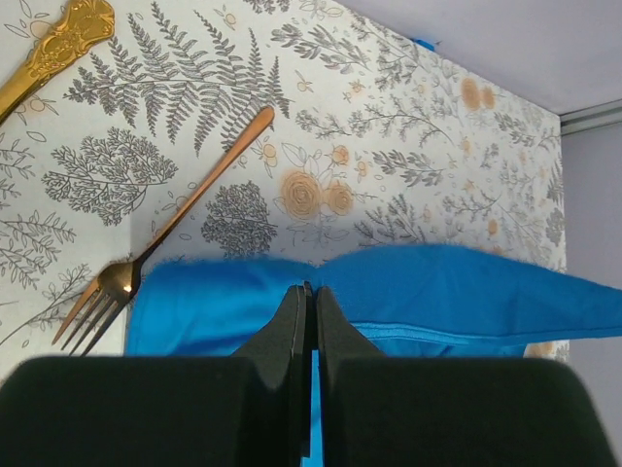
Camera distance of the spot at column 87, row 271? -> 242 millimetres
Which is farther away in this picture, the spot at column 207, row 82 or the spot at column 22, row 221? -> The spot at column 207, row 82
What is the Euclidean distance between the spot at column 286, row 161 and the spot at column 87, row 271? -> 161 millimetres
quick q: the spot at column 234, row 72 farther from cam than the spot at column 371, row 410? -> Yes
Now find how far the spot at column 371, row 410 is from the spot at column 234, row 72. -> 313 millimetres
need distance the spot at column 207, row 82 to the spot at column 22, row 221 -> 147 millimetres
